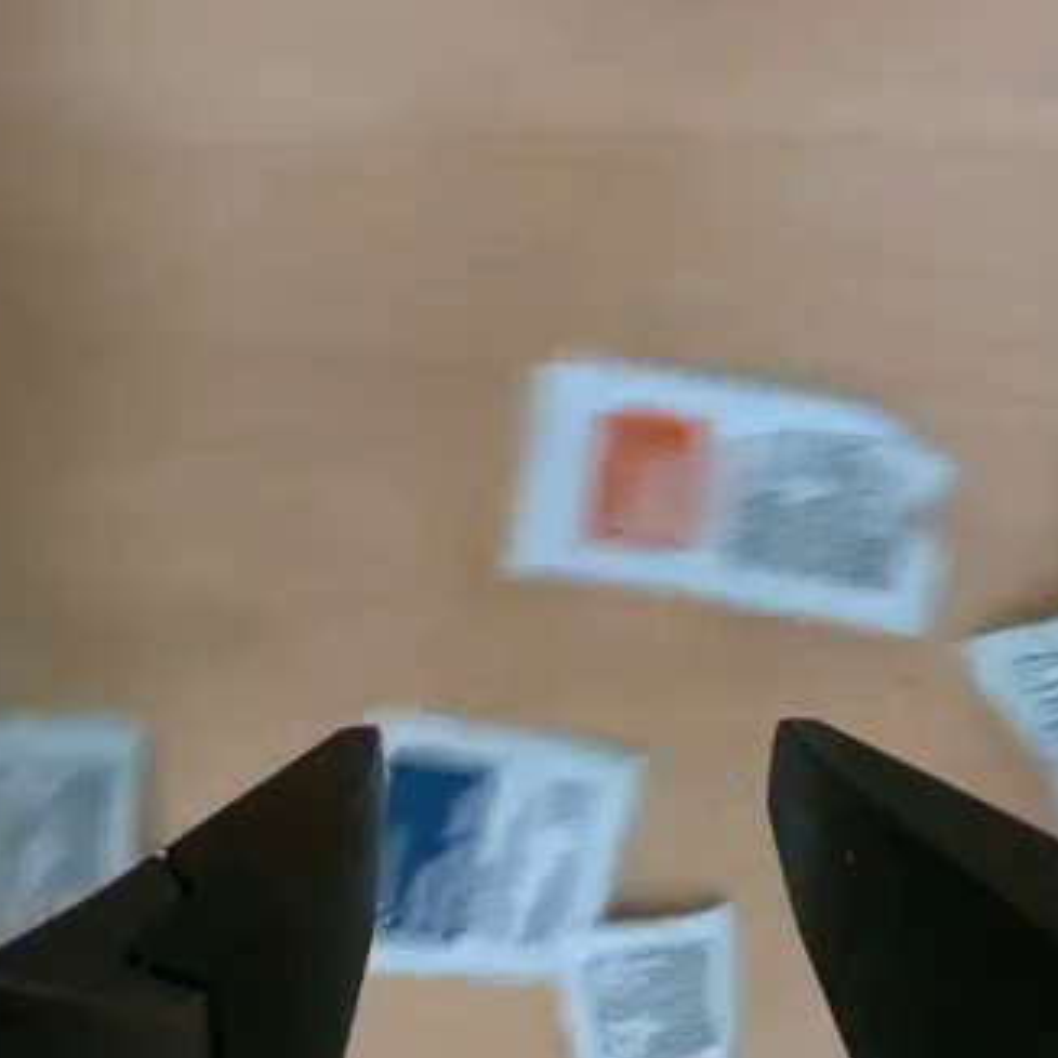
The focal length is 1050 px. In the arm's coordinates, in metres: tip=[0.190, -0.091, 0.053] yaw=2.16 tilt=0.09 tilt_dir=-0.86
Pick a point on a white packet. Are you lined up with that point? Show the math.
White packet: pixel (731, 491)
Where the gripper would land: (575, 572)
Error right in the picture ≈ 0.023 m
Error up in the picture ≈ 0.013 m
Picture right, in the arm's axes = (cos(yaw), sin(yaw)) = (cos(2.16), sin(2.16)) = (-0.556, 0.831)
Picture up, in the arm's axes = (-sin(yaw), cos(yaw)) = (-0.831, -0.556)
Move = error right * picture right + error up * picture up = 0.023 * (-0.556, 0.831) + 0.013 * (-0.831, -0.556) = (-0.024, 0.012) m
New position = tip + move = (0.190, -0.091) + (-0.024, 0.012) = (0.166, -0.079) m
Distance to move = sqrt((-0.024)^2 + 0.012^2) = 0.027 m
Lined up (within 0.02 m)? 0.027 >= 0.02, so no
